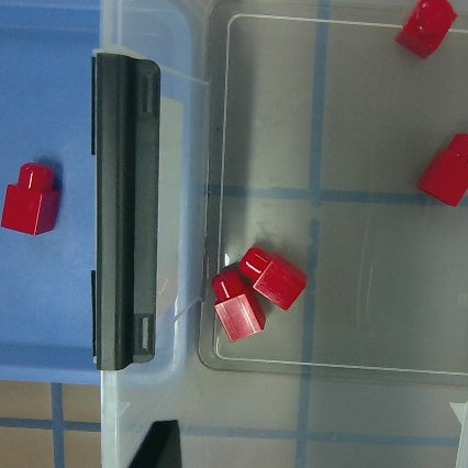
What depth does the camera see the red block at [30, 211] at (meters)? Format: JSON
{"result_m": 0.427}

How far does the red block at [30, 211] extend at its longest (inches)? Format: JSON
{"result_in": 2.3}

